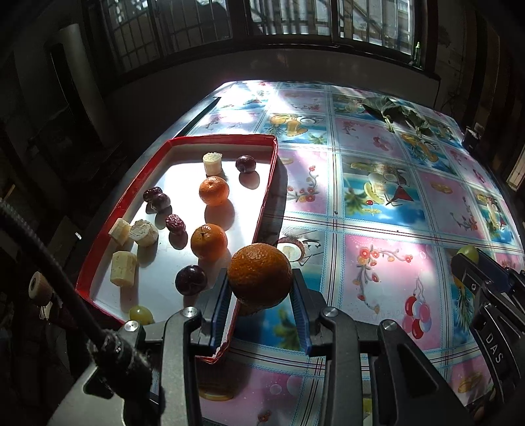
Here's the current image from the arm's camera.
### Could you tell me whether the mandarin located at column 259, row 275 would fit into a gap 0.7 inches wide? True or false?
false

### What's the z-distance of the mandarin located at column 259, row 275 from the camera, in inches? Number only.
4

